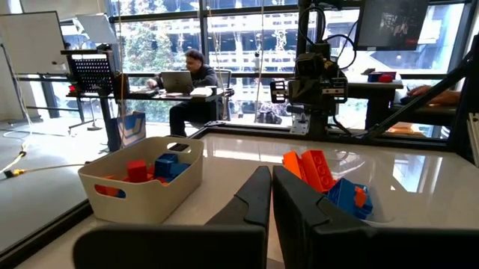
**To swap the orange block seen at (322, 181) and the blue block seen at (162, 164), which way should someone at the camera slide the orange block seen at (322, 181), right or left?
1: left
2: right**
1

**Which of the two gets the smaller horizontal pixel coordinate, the blue block seen at (162, 164) or the orange block seen at (322, 181)?
1: the orange block
2: the blue block**
2

**Which of the white plastic tub seen at (152, 200) or the orange block seen at (322, 181) could be photographed in full against the smaller backdrop?
1: the orange block
2: the white plastic tub**
1

**Which of the orange block seen at (322, 181) or the white plastic tub seen at (152, 200) would need the larger backdrop to be photographed in full?
1: the orange block
2: the white plastic tub**
2

